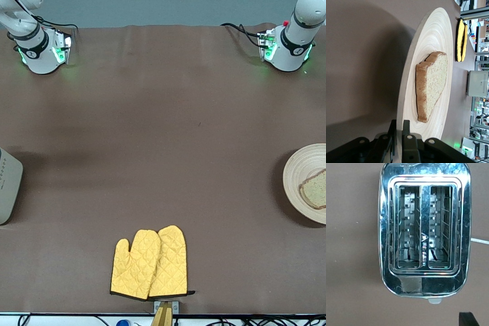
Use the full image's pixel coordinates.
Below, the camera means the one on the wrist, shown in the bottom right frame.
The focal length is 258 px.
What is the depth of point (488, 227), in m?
0.595
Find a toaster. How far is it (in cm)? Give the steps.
Location: (426, 233)
Endpoints: (379, 226), (470, 223)
Size in pixels = √((470 − 379)² + (226 − 223)²) = 91 px
Physical size ≈ 15.1 cm
Distance from the camera = focal length × physical size / size in pixels = 258 × 15.1 / 91 = 42.8 cm
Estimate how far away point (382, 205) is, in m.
0.423
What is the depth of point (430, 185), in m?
0.411
